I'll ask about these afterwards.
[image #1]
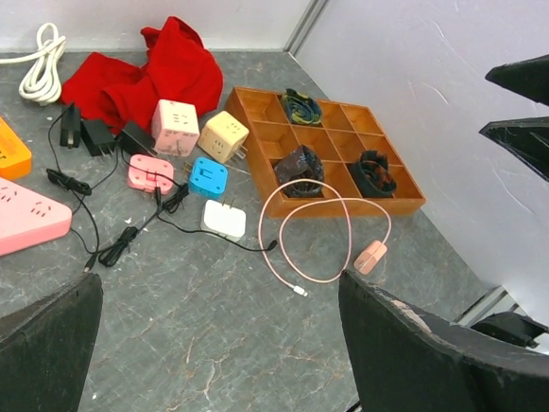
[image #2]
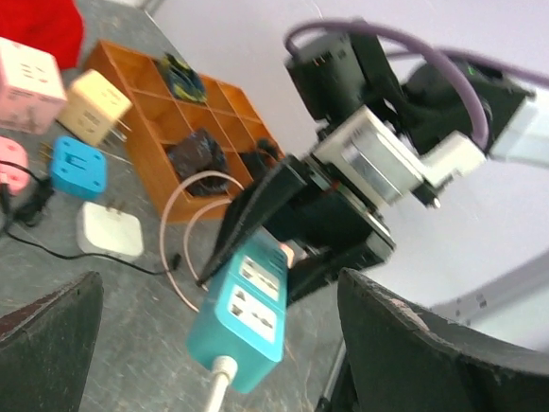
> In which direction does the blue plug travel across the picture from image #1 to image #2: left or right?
left
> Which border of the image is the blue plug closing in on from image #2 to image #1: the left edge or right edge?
right edge
